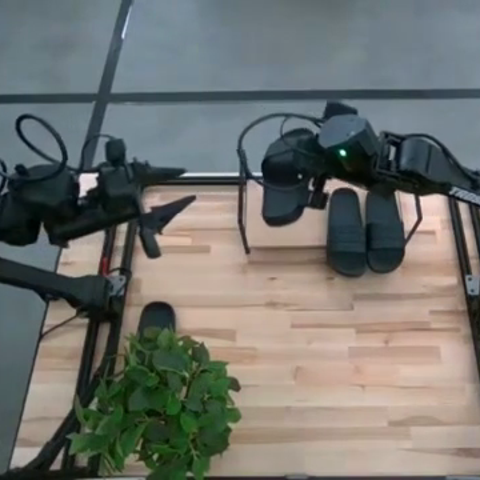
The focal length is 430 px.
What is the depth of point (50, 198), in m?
0.519
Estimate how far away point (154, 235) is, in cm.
60.0
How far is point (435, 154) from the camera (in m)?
0.610
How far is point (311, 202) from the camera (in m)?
0.730
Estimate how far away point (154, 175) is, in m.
0.650
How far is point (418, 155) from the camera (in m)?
0.599
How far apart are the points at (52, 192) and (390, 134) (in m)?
0.464
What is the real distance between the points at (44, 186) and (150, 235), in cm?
14.4
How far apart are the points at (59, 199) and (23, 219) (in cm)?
7.9
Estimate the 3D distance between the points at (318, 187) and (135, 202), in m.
0.302
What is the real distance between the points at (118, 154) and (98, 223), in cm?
10.8
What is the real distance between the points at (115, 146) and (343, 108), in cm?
36.2
